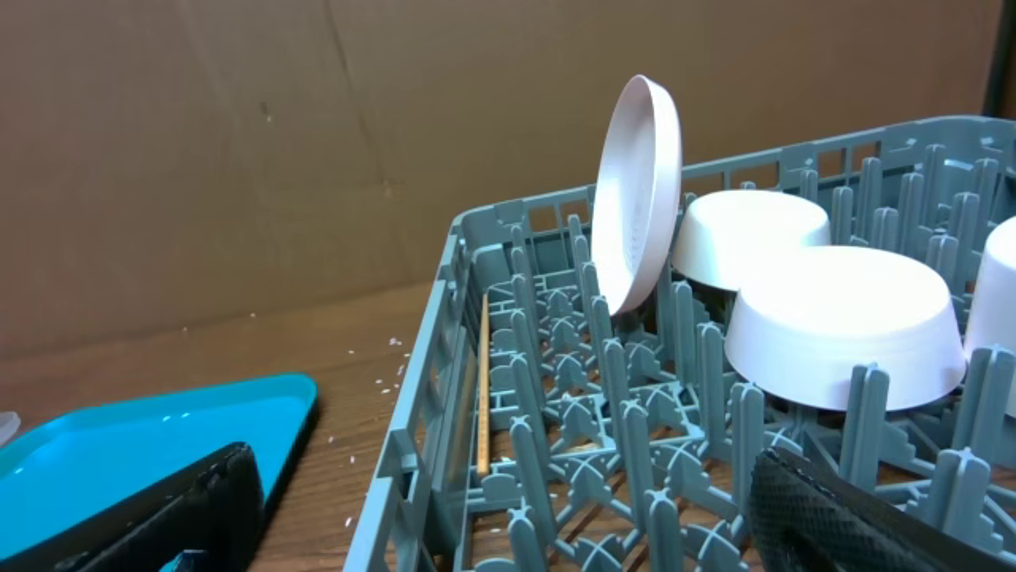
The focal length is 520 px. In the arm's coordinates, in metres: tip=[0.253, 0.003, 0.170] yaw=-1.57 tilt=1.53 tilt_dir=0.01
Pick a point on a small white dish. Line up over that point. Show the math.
Small white dish: at (845, 307)
Going straight down, the gripper lands: below the image
Error right in the image ≈ 0.160 m
Error up in the image ≈ 0.161 m
Image right, in the arm's axes = (cos(yaw), sin(yaw)) = (cos(-1.57), sin(-1.57)) = (0.001, -1.000)
Image up, in the arm's axes = (-sin(yaw), cos(yaw)) = (1.000, 0.001)
Move = error right × image right + error up × image up = 0.160 × (0.001, -1.000) + 0.161 × (1.000, 0.001) = (0.161, -0.160) m
Target = tip + move = (0.253, 0.003) + (0.161, -0.160) = (0.414, -0.157) m
Length of the move = √(0.161² + (-0.160)²) = 0.227 m
Lined up to begin with (within 0.02 m)? 0.227 ≥ 0.02, so no
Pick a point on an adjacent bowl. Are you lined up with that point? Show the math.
Adjacent bowl: at (742, 224)
Going straight down, the gripper lands: below the image
Error right in the image ≈ 0.156 m
Error up in the image ≈ 0.280 m
Image right, in the arm's axes = (cos(yaw), sin(yaw)) = (cos(-1.57), sin(-1.57)) = (0.001, -1.000)
Image up, in the arm's axes = (-sin(yaw), cos(yaw)) = (1.000, 0.001)
Move = error right × image right + error up × image up = 0.156 × (0.001, -1.000) + 0.280 × (1.000, 0.001) = (0.280, -0.156) m
Target = tip + move = (0.253, 0.003) + (0.280, -0.156) = (0.533, -0.153) m
Length of the move = √(0.280² + (-0.156)²) = 0.321 m
Lined up (within 0.02 m)? 0.321 ≥ 0.02, so no
